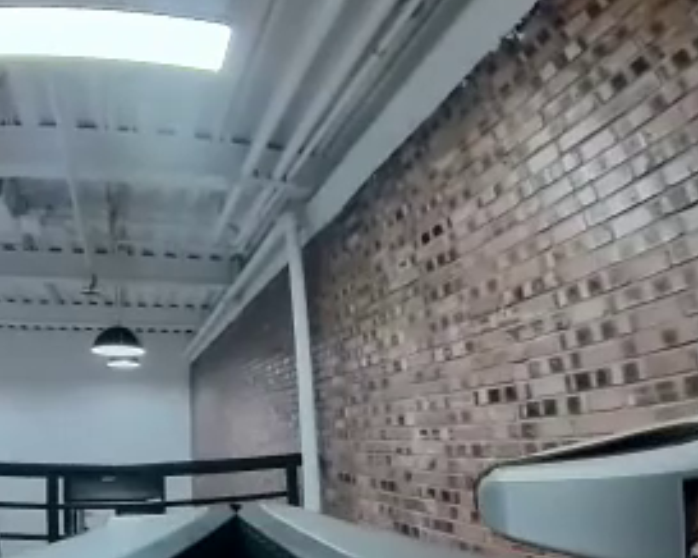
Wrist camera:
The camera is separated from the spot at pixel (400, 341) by 5.8ft.
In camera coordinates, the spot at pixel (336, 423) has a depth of 7.1ft.
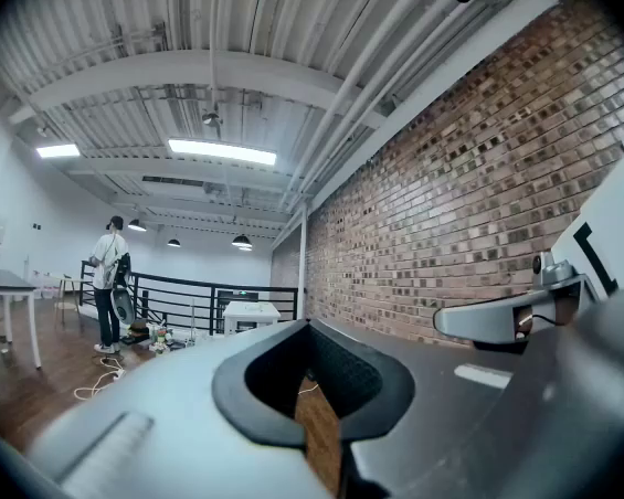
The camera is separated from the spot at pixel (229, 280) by 18.7ft.
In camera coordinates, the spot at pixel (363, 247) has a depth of 5.1ft.
